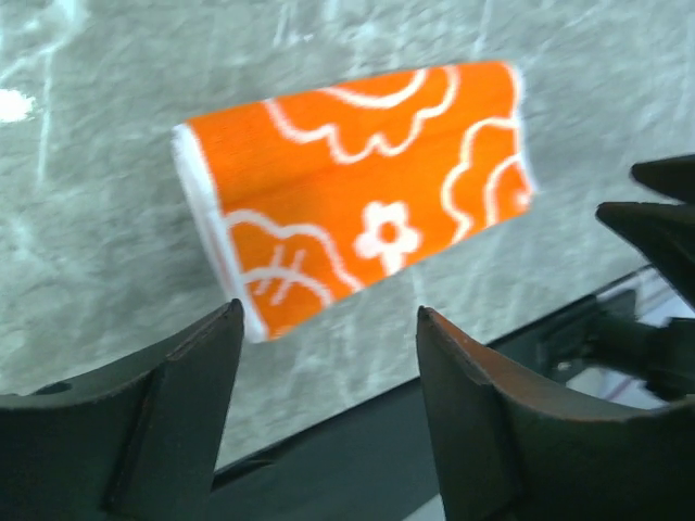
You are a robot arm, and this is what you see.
Any idea how wide the orange towel is? Use inches. A rough figure will do. about 5 inches
